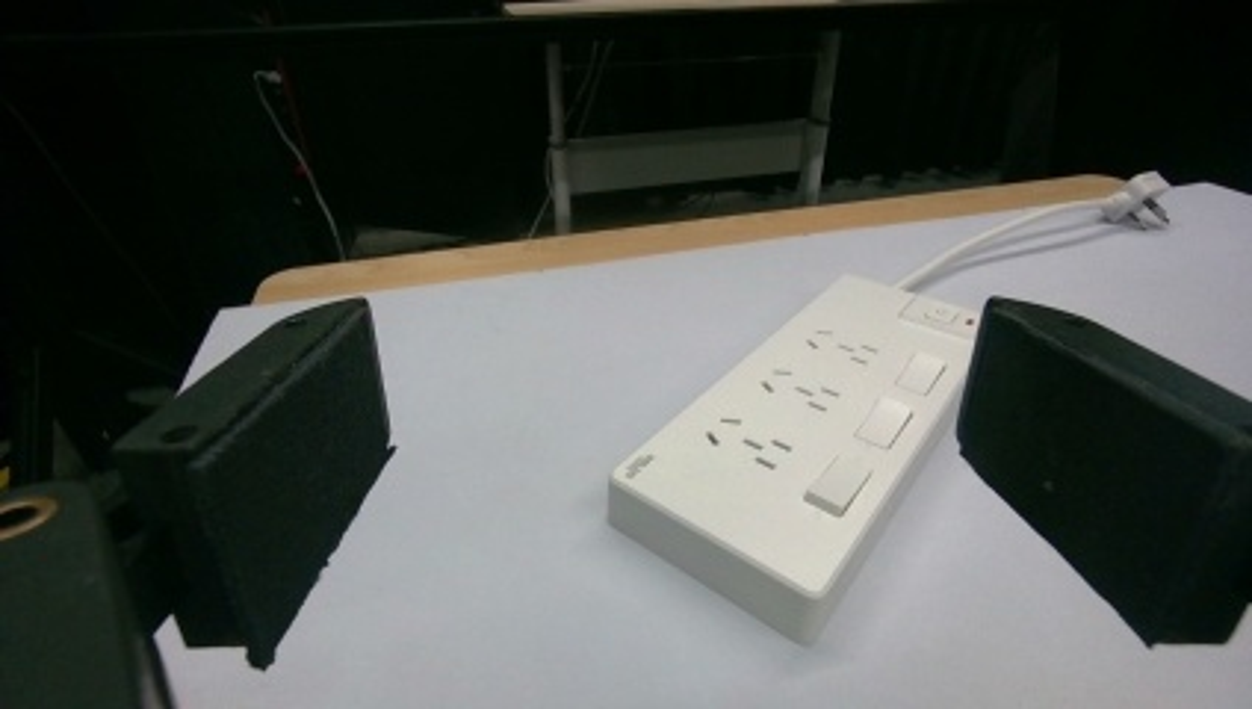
**Question:** How wide does the hand have to open to take the power strip @ (x=757, y=491)?
**Answer:** approx. 8.8 centimetres

**Question:** How far is the power strip @ (x=757, y=491) from me, looking through this camera?
**Answer:** approx. 23.6 centimetres

